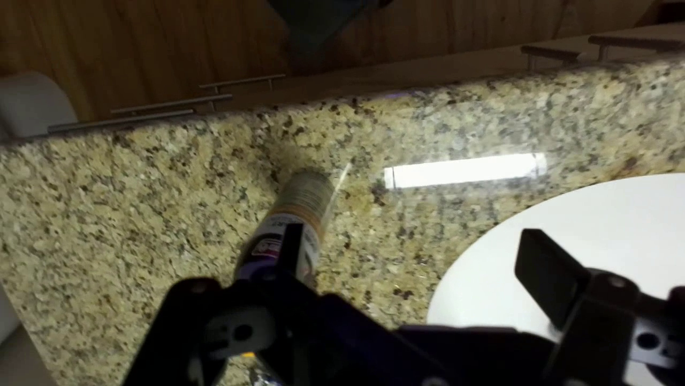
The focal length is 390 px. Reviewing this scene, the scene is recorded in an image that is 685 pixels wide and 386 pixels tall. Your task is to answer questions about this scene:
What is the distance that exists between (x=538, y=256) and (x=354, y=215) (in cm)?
26.3

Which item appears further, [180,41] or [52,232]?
[180,41]

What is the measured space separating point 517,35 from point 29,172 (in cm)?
118.0

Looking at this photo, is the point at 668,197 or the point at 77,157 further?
the point at 77,157

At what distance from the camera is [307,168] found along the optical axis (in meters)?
0.39

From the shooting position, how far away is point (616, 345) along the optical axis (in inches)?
3.27

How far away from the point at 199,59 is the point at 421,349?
1.32m

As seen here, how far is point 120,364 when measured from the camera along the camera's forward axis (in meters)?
0.53

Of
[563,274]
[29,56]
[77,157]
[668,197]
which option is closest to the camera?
[563,274]

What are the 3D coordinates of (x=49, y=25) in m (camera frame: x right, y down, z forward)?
(-0.923, -0.534, 1.240)

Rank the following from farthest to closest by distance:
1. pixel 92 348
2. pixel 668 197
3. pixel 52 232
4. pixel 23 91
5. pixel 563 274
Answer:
pixel 23 91, pixel 92 348, pixel 52 232, pixel 668 197, pixel 563 274

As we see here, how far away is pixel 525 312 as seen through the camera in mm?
417

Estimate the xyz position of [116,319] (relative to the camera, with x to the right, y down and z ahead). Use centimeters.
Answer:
(-28.4, 15.6, 49.4)

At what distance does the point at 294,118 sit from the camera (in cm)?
37.1

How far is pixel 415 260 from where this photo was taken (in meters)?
0.41

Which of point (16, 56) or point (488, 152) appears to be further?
point (16, 56)

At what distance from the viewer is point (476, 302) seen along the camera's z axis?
0.42 meters

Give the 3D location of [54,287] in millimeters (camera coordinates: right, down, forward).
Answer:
(-355, 114, 486)

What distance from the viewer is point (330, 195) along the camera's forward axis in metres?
0.37

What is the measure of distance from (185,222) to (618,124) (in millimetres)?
424

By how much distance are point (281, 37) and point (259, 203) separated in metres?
0.91

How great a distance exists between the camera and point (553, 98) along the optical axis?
333 mm

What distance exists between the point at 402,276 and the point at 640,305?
0.31 m
